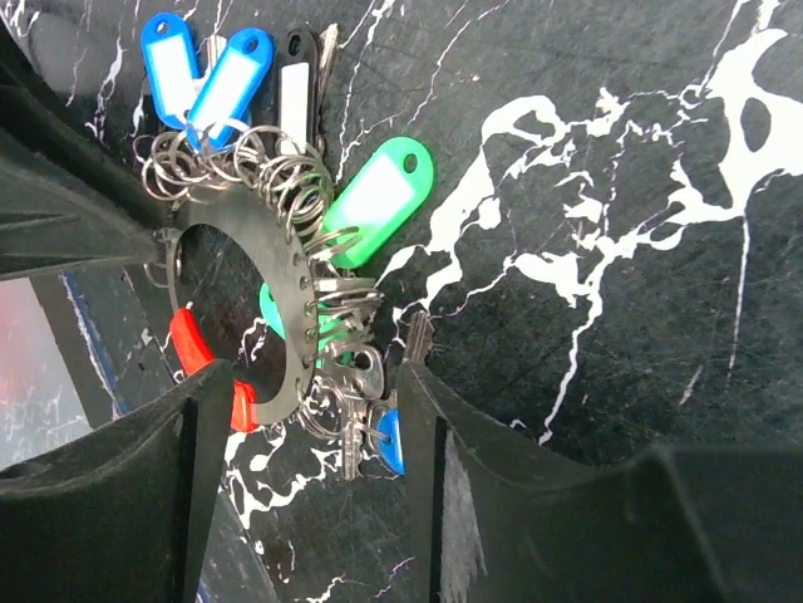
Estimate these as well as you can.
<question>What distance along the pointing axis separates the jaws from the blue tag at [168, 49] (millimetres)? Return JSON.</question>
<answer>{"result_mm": 140}</answer>
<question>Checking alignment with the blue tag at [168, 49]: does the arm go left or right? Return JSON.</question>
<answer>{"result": "left"}</answer>
